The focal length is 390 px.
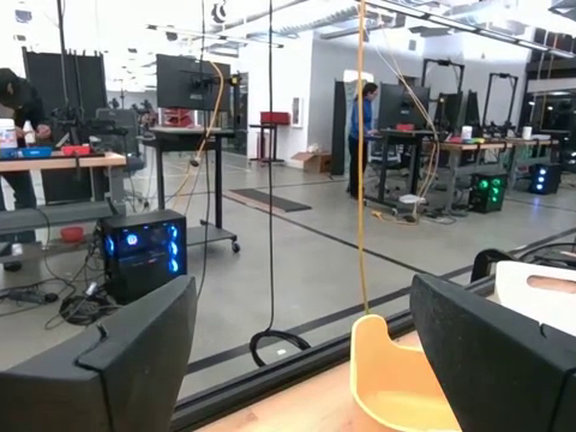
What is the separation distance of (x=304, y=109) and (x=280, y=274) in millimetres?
3577

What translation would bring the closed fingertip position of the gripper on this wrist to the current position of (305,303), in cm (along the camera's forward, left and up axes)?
(200.4, -8.6, -45.2)

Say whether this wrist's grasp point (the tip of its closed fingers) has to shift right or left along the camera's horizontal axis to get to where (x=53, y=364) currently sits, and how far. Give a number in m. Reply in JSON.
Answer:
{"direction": "left", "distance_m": 0.040}

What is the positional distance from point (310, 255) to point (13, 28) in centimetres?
318.8

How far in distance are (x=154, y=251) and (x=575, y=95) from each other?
207.17 inches

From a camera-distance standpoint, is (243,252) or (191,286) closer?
(191,286)

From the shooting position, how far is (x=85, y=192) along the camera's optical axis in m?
1.963

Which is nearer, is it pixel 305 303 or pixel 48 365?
pixel 48 365

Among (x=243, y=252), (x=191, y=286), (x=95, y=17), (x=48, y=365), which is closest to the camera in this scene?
(x=48, y=365)

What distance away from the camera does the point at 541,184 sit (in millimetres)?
4728

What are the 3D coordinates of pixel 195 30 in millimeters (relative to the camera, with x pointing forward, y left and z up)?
(4394, 1071, 2123)

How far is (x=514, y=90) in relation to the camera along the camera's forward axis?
495.5 centimetres

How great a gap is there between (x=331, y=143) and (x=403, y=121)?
5.298 ft

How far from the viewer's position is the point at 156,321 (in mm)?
76

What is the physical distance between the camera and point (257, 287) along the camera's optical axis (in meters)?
2.262

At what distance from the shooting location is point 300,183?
196.30 inches

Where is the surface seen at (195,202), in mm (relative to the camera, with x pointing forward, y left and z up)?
(3771, 918, 135)

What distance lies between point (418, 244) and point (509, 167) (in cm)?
230.8

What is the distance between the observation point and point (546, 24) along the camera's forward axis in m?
4.621

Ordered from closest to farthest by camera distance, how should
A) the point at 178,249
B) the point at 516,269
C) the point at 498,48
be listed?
the point at 516,269
the point at 178,249
the point at 498,48

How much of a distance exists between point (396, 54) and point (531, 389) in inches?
214.57

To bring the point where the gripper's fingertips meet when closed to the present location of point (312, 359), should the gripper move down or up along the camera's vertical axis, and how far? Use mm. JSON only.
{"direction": "down", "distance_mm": 126}

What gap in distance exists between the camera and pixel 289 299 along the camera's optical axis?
2150 mm

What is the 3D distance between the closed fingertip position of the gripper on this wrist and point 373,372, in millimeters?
292

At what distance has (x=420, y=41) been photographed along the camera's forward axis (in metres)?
4.965

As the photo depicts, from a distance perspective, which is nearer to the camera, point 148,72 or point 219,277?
point 219,277

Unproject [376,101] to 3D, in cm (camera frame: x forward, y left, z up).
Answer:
(408.8, -90.5, 118.7)
